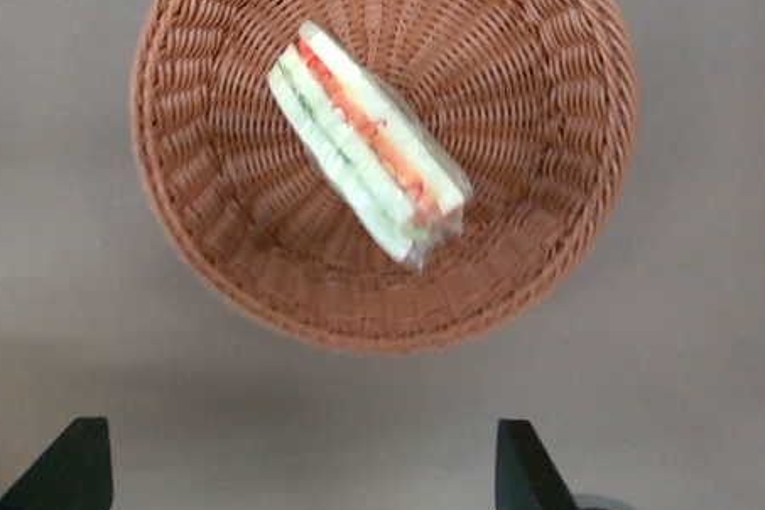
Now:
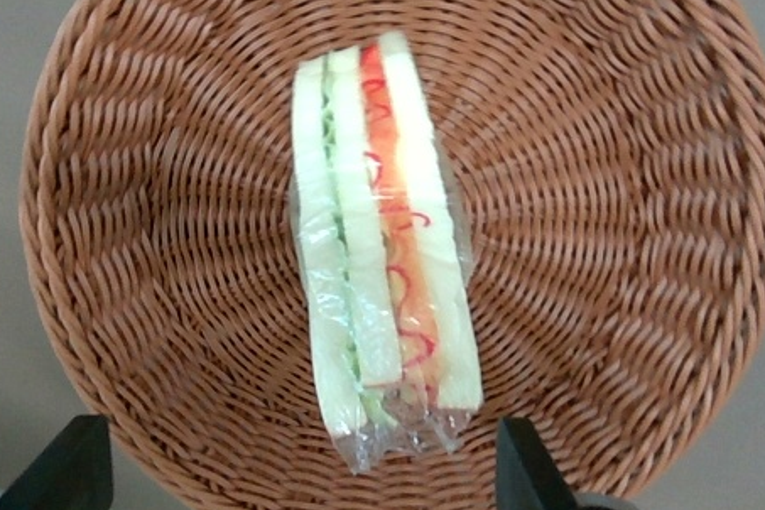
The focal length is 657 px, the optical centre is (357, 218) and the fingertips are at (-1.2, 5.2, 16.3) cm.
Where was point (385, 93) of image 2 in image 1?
[322, 63]
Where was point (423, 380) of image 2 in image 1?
[426, 206]
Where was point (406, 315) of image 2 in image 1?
[401, 179]
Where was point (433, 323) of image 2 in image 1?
[415, 174]
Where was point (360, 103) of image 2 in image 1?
[313, 78]
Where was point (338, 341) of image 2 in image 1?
[376, 214]
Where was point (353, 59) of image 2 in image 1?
[294, 54]
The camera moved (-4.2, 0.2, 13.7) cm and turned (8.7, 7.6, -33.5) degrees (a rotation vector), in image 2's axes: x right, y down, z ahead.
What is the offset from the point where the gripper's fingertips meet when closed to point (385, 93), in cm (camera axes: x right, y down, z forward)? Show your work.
In image 1: (322, 63)
Lens distortion: small
Corrected for the turn = (322, 63) rotated by (-8.7, -7.6, 33.5) degrees = (303, 141)
Disparity in x = 303 - 385 = -82 px
Pixels from centre = 303 - 357 = -54 px
Depth = (focal length × move right - pixels from centre × move ahead) / disparity = (657 × (-4.2) - (-54) × 13.7) / (-82) = (-2759.4 - (-739.8)) / (-82) = -2019.6 / (-82) = 24.6 cm
Right of the camera = (x - centre x) × depth / focal length = (385 - 357) × 24.6 / 657 = 1.0 cm
Down from the camera = (y - centre y) × depth / focal length = (93 - 218) × 24.6 / 657 = -4.7 cm
Offset = (right, down, depth) - fingertips = (1.0, -4.7, 24.6) - (-1.2, 5.2, 16.3) = (2.2, -9.9, 8.3) cm
Would the fingertips close on that exact spot? no
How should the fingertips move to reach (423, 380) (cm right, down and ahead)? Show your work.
In image 1: (426, 206)
Lens distortion: small
Corrected for the turn = (426, 206) rotated by (-8.7, -7.6, 33.5) degrees = (310, 316)
Disparity in x = 310 - 423 = -113 px
Pixels from centre = 310 - 357 = -47 px
Depth = (focal length × move right - pixels from centre × move ahead) / disparity = (657 × (-4.2) - (-47) × 13.7) / (-113) = (-2759.4 - (-643.9)) / (-113) = -2115.5 / (-113) = 18.7 cm
Right of the camera = (x - centre x) × depth / focal length = (423 - 357) × 18.7 / 657 = 1.9 cm
Down from the camera = (y - centre y) × depth / focal length = (380 - 218) × 18.7 / 657 = 4.6 cm
Offset = (right, down, depth) - fingertips = (1.9, 4.6, 18.7) - (-1.2, 5.2, 16.3) = (3.1, -0.6, 2.4) cm
Would the fingertips close on that exact spot? no
